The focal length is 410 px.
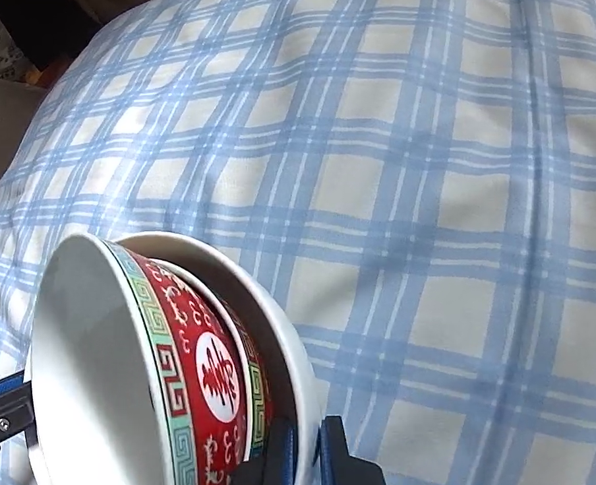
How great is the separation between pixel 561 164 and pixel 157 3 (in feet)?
1.428

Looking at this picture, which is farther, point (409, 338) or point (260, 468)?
point (409, 338)

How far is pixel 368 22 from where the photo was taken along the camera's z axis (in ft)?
0.735

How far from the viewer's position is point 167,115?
259mm

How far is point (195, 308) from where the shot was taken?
11.0 cm

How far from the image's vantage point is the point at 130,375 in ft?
0.507

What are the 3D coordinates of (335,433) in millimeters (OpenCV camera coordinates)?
(10, 52, 102)

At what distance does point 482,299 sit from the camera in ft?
0.467

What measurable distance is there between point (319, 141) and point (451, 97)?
7.2 centimetres

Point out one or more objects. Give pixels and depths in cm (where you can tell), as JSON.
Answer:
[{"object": "red patterned bowl", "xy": [209, 387], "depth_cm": 9.7}, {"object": "plain white bowl", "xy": [290, 348]}]

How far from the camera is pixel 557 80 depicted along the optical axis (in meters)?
0.174

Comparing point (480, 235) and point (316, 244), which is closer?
point (480, 235)

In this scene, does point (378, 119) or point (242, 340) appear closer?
point (242, 340)

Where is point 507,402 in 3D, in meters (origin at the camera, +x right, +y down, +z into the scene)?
(0.076, 0.054, 0.125)

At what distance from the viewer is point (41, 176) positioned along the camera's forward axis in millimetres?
301

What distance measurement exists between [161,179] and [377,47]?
0.145 m

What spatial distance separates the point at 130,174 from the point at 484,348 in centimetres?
22.2

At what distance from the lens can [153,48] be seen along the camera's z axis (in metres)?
0.321
